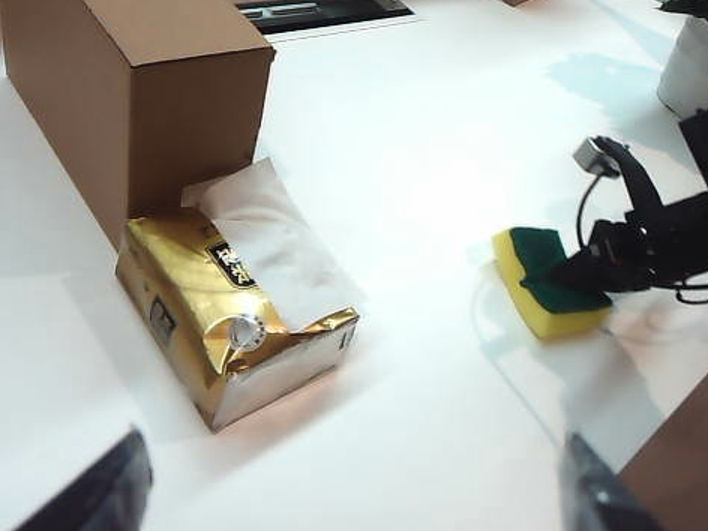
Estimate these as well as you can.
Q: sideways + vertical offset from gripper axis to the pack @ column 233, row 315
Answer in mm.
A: 104 to the left, 186 down
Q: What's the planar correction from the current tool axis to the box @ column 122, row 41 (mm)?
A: 161 to the left, 36 down
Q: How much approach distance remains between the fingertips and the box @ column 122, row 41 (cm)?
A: 30.9
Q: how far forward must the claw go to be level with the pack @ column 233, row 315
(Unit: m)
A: 0.253
